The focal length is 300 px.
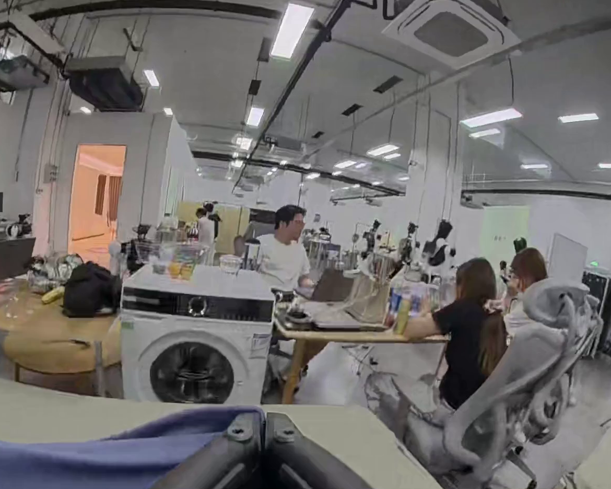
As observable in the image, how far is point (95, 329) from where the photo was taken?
2.471ft

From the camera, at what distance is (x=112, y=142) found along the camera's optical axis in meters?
4.813

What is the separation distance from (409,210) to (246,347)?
5.895 metres

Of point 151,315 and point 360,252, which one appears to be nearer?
point 151,315

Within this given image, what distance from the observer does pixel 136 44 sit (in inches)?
208.75

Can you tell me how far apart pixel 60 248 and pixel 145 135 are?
2.852 m

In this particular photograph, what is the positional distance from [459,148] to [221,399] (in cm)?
682.4

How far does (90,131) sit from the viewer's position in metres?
4.625

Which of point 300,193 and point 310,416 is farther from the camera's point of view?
point 300,193

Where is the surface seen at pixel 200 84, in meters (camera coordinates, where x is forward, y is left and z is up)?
(7.381, 2.775, 4.635)

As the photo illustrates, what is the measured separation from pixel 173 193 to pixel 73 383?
19.455 feet

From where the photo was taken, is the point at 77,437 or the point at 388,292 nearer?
the point at 77,437

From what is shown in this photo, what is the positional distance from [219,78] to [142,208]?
14.417 ft

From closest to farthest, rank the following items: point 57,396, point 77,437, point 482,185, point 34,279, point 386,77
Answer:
point 77,437, point 57,396, point 34,279, point 386,77, point 482,185

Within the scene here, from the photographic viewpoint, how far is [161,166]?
5280mm

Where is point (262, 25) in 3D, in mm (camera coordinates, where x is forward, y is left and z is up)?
(4998, 670, 4477)

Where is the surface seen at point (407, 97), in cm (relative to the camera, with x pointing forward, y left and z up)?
(558.3, -216.1, 306.8)

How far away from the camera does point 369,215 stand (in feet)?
25.380

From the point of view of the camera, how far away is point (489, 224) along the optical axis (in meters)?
4.447

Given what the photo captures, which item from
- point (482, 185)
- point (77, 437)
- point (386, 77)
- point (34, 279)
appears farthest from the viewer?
point (482, 185)

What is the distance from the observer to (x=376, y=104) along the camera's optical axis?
8085 mm

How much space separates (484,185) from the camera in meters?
8.288

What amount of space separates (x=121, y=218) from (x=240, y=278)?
4.951 metres
